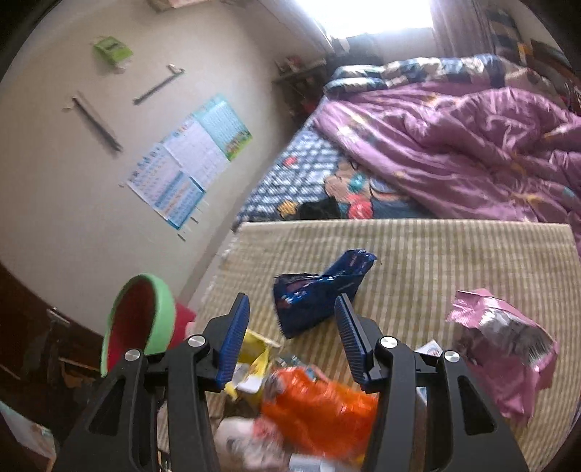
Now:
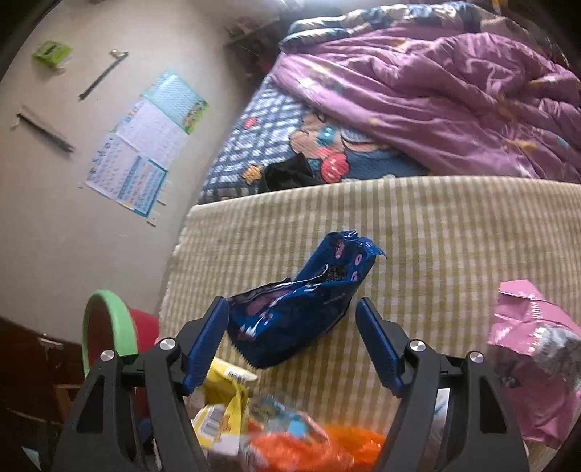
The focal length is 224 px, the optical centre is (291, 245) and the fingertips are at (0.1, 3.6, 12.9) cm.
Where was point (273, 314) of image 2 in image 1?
[305, 291]
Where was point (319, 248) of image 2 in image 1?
[339, 259]
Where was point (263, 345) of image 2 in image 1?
[292, 315]
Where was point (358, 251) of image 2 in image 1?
[364, 259]
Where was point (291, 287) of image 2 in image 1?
[319, 277]
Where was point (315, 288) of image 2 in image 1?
[334, 278]
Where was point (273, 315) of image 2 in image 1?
[306, 292]
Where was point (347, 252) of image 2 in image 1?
[357, 261]
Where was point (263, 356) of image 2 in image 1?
[290, 325]
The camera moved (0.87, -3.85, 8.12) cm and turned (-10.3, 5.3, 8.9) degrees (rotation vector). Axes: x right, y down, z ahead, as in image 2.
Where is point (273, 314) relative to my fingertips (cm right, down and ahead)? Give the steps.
Match in image 1: (305, 291)
Lens distortion: small
Without the rotation = (305, 291) rotated by (10.3, -5.3, -8.9) degrees = (288, 249)
Disparity in y = 249 - 314 = -65 px
Pixels from centre = 249 - 245 = 4 px
Depth = (focal length * move down - pixels from centre * move ahead) / disparity = (224 * (-3.85) - 4 * 8.12) / (-65) = (-862.4 - 32.48) / (-65) = -894.88 / (-65) = 13.8 cm
Right of the camera: about -1.2 cm
Down from the camera: about 4.5 cm
From the fingertips = (right, down, depth) - fingertips = (-1.2, 4.5, 13.8) - (0.1, 3.6, 12.9) = (-1.3, 0.9, 0.9) cm
Would the fingertips close on that exact spot? maybe
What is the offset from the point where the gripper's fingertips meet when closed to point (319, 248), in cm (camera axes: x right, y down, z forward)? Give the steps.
Match in image 1: (339, 259)
Lens distortion: small
Without the rotation = (339, 259) rotated by (10.3, -5.3, -8.9) degrees = (316, 213)
Disparity in y = 213 - 248 = -35 px
Pixels from centre = 213 - 245 = -32 px
Depth = (focal length * move down - pixels from centre * move ahead) / disparity = (224 * (-3.85) - (-32) * 8.12) / (-35) = (-862.4 - (-259.84)) / (-35) = -602.56 / (-35) = 17.2 cm
Right of the camera = (x - centre x) * depth / focal length = (319 - 291) * 17.2 / 224 = 2.1 cm
Down from the camera = (y - centre y) * depth / focal length = (248 - 245) * 17.2 / 224 = 0.2 cm
From the fingertips = (right, down, depth) - fingertips = (2.1, 0.2, 17.2) - (0.1, 3.6, 12.9) = (2.0, -3.4, 4.3) cm
Would the fingertips close on that exact spot? no
